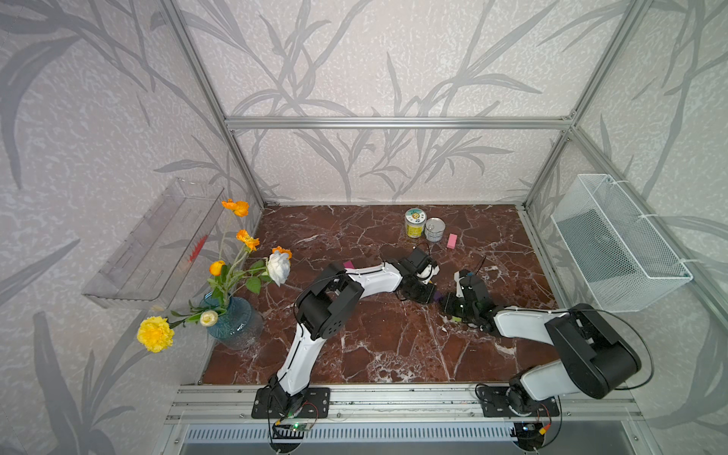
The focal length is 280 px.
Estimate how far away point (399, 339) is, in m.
0.865
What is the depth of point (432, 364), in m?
0.819
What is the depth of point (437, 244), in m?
1.096
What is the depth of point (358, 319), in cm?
90.3
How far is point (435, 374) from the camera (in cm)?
80.2
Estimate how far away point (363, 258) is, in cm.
106.0
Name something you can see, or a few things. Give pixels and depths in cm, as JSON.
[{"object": "yellow green labelled tin can", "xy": [414, 217], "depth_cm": 106.9}, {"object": "silver tin can", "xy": [435, 226], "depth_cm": 107.9}, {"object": "white wire basket", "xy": [591, 220], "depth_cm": 93.4}]
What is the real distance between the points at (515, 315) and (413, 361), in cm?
35.3
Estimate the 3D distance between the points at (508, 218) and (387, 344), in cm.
73.0
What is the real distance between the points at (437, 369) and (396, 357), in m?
0.122
